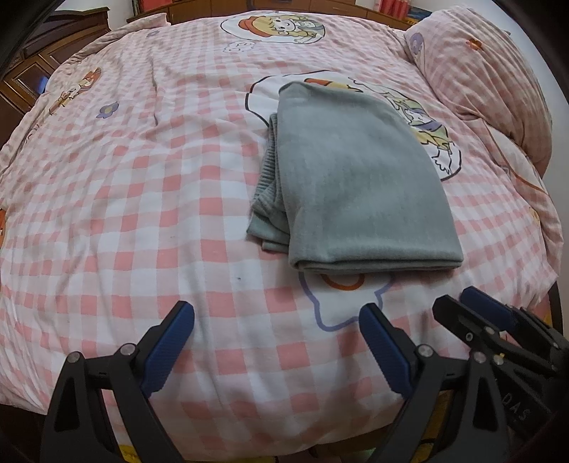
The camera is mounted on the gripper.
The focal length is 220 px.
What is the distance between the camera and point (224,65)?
11.9 in
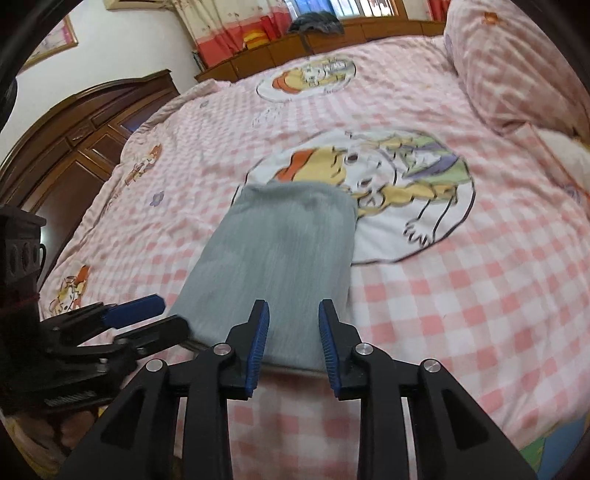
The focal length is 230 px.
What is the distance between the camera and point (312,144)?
13.7 in
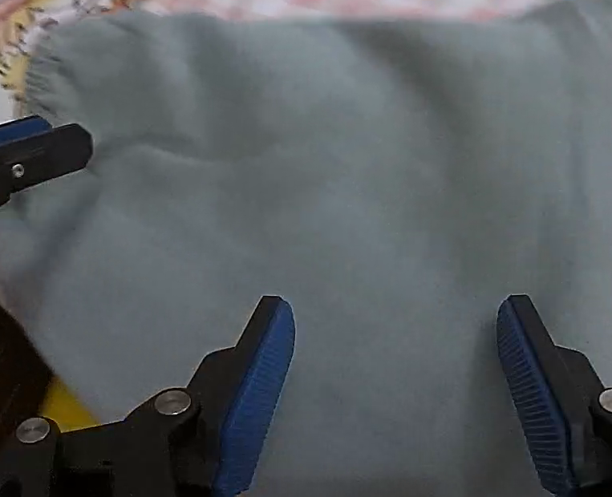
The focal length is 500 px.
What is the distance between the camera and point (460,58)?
5.9 in
